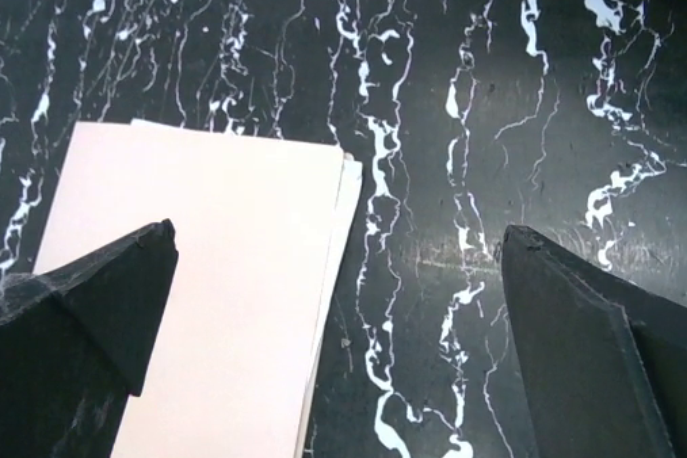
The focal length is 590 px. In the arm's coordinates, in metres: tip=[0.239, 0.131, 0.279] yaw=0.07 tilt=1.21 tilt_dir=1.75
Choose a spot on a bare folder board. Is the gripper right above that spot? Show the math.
Bare folder board: pixel (245, 190)
Where the gripper would land: (459, 315)
Error right in the image ≈ -0.157 m
Error up in the image ≈ 0.097 m
Image right, in the arm's axes = (cos(yaw), sin(yaw)) = (cos(0.07), sin(0.07)) = (0.998, 0.070)
Image up, in the arm's axes = (-sin(yaw), cos(yaw)) = (-0.070, 0.998)
Move = error right × image right + error up × image up = -0.157 × (0.998, 0.070) + 0.097 × (-0.070, 0.998) = (-0.163, 0.086) m
Goal = tip + move = (0.239, 0.131) + (-0.163, 0.086) = (0.076, 0.217) m
Distance to move = √((-0.163)² + 0.086²) = 0.184 m
Lined up (within 0.02 m)? 0.184 ≥ 0.02, so no
